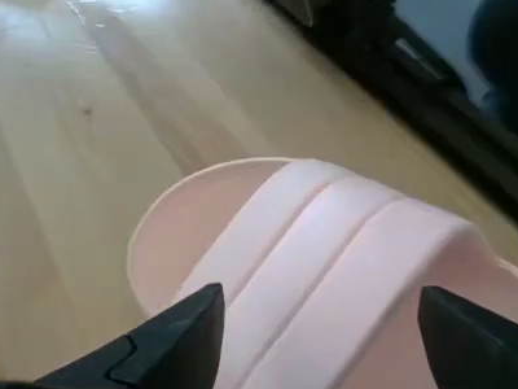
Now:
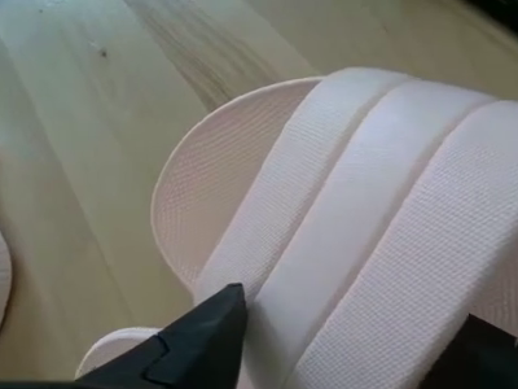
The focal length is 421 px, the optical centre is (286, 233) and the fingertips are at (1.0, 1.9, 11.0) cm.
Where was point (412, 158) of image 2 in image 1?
[341, 235]
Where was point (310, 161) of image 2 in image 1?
[267, 227]
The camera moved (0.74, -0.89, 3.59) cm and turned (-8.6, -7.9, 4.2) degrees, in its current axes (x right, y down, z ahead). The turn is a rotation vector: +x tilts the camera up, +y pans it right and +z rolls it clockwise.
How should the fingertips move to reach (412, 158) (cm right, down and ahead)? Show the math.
Match in image 1: (341, 235)
Lens distortion: small
With the camera's turn undone = (341, 235) rotated by (8.6, 7.9, -4.2) degrees = (400, 164)
Disparity in x = 400 - 412 = -12 px
Pixels from centre = 400 - 286 = 114 px
Depth = (focal length * move right - pixels from centre * move ahead) / disparity = (421 * 0.74 - 114 * 3.59) / (-12) = (311.54 - 409.26) / (-12) = -97.72 / (-12) = 8.1 cm
Right of the camera = (x - centre x) * depth / focal length = (412 - 286) * 8.1 / 421 = 2.4 cm
Down from the camera = (y - centre y) * depth / focal length = (158 - 233) * 8.1 / 421 = -1.4 cm
From the fingertips = (right, down, depth) - fingertips = (2.4, -1.4, 8.1) - (1.0, 1.9, 11.0) = (1.4, -3.3, -2.9) cm
Between the fingers? no
